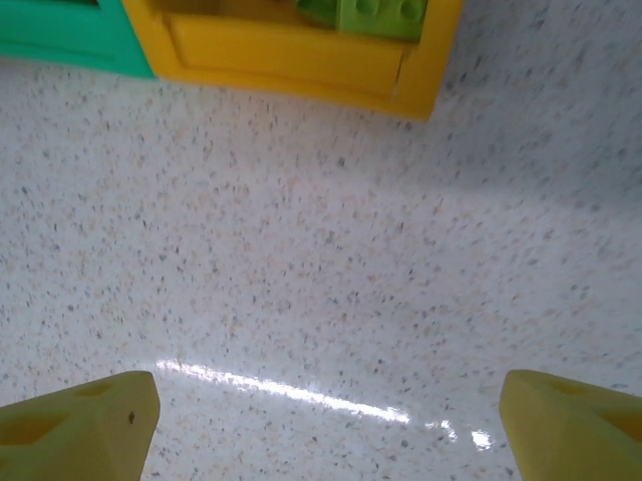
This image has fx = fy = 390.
Which of the yellow bin at (248, 44) and the adjoining green plastic bin at (81, 32) is closer to the fingertips of the robot arm? Tell me briefly.
The yellow bin.
Are the gripper and the small green brick at (395, 19) aligned to within 4.9 cm? (Y/N)
N
